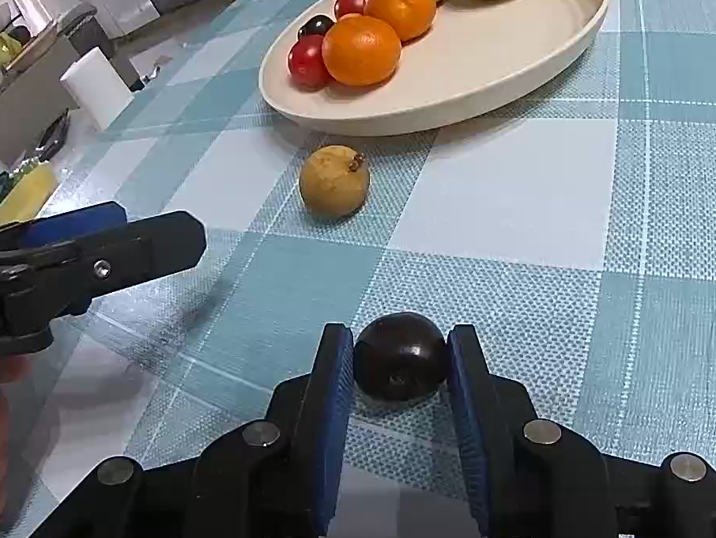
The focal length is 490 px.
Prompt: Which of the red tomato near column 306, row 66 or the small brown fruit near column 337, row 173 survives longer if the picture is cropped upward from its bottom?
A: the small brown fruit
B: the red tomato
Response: B: the red tomato

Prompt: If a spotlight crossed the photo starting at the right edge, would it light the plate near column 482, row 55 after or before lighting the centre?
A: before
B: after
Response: A: before

